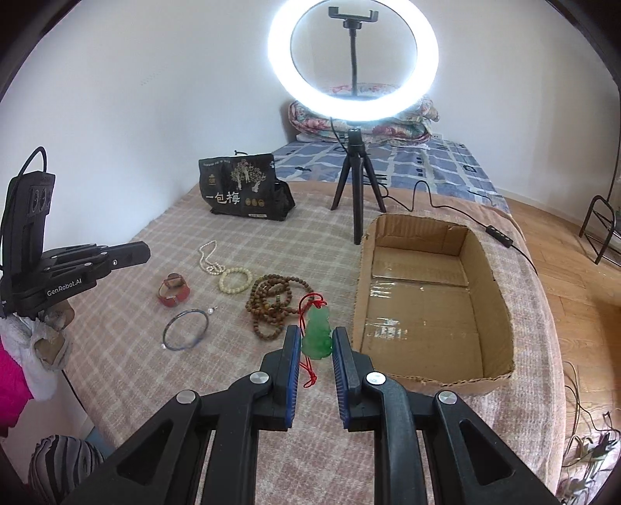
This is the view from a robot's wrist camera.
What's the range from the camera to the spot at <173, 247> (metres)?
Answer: 0.474 metres
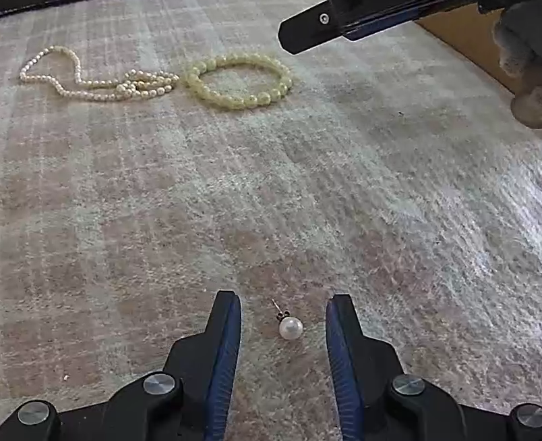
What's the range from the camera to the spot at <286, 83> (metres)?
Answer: 0.239 metres
